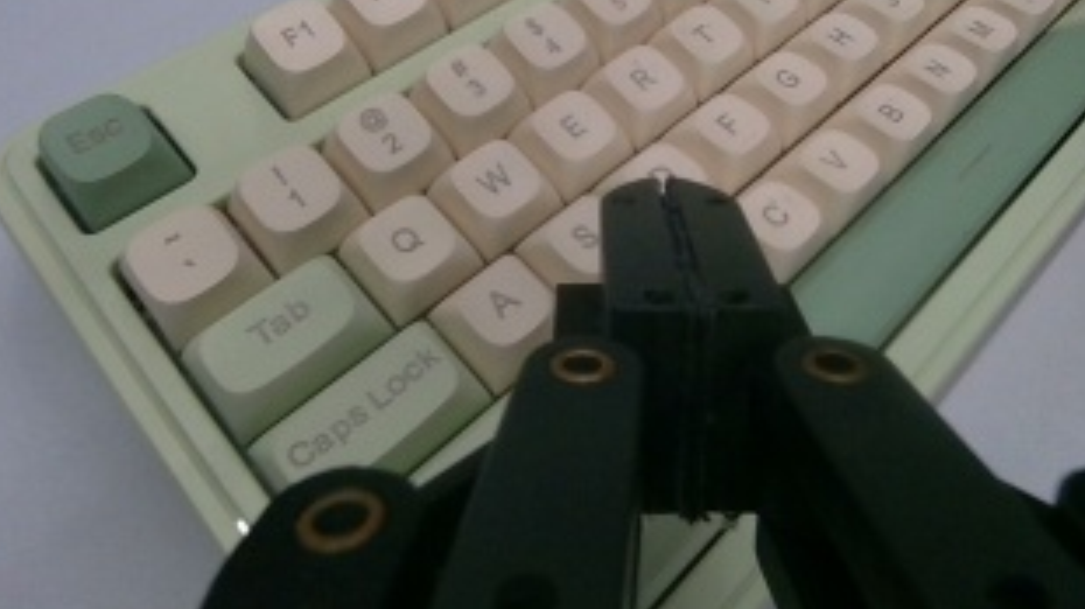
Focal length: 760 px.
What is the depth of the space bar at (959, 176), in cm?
14.6
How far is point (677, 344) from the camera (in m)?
0.07
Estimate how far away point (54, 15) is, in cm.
19.1
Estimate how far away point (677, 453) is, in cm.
7.4
